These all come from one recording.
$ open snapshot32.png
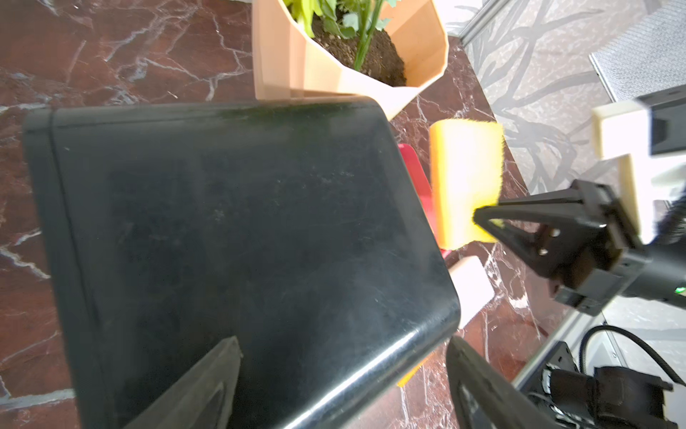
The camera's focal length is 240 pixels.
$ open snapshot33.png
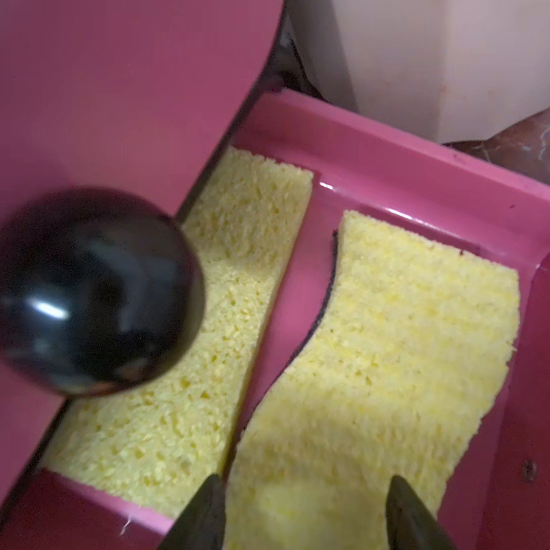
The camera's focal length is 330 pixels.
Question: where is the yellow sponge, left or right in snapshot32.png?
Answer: Right

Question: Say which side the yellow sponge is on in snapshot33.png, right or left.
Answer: Right

